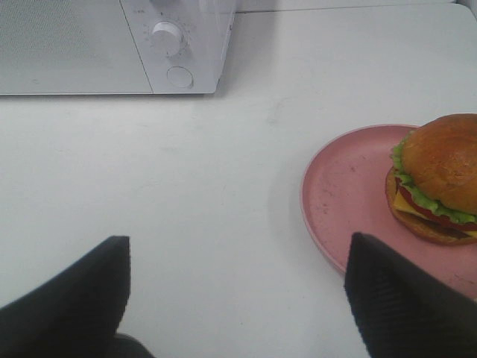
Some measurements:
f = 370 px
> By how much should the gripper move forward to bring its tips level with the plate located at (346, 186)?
27.7 cm
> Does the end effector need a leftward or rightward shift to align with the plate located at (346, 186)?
right
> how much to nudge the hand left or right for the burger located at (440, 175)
right by 17.2 cm
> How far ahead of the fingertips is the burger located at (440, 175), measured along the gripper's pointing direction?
18.4 cm
